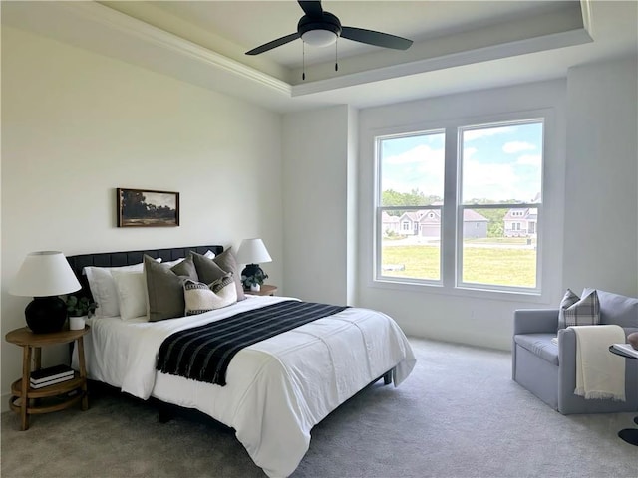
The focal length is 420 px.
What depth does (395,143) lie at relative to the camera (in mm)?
5535

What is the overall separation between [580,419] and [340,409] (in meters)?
1.74

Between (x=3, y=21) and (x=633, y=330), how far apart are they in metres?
5.17

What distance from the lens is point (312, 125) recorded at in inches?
223

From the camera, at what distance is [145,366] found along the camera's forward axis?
2898 millimetres

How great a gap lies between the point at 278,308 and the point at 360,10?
8.81 ft

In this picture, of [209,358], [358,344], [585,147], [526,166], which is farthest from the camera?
[526,166]

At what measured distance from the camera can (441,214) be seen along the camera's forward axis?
519cm

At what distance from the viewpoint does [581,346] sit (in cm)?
308

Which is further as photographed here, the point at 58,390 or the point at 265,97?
the point at 265,97

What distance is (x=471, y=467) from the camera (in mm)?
2512

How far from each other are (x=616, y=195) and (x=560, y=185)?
632 mm

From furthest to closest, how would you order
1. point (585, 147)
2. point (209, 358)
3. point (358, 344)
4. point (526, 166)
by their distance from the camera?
point (526, 166) → point (585, 147) → point (358, 344) → point (209, 358)

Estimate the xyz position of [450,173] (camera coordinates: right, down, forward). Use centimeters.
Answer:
(157, -78, 509)

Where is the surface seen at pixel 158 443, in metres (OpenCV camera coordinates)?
(-1.05, 1.33, 2.76)

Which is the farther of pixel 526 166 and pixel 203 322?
pixel 526 166

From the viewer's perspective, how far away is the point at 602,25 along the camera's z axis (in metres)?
3.16

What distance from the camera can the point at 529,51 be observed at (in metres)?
3.71

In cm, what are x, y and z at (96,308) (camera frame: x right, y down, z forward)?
(-182, 57, 348)

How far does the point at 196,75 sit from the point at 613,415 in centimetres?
468

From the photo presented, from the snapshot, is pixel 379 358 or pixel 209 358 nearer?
pixel 209 358

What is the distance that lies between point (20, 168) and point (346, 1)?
292cm

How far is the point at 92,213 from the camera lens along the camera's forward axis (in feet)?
12.3
